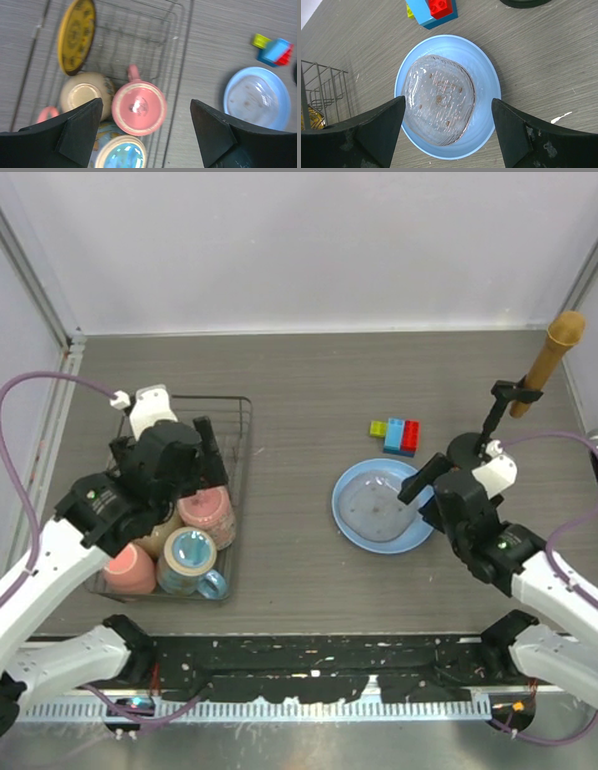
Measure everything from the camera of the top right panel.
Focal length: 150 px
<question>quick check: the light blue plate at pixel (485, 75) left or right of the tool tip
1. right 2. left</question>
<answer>1. right</answer>
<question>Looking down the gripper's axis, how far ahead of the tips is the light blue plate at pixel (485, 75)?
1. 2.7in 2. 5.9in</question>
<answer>1. 2.7in</answer>
